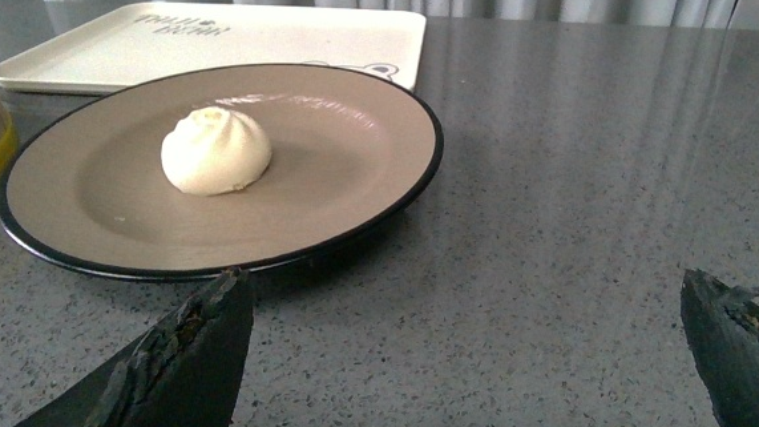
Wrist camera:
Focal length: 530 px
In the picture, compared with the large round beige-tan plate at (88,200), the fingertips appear lower.
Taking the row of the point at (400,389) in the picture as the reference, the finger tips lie above it.
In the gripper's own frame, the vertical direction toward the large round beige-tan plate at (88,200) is down.
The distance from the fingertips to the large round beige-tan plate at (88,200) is 23 centimeters.
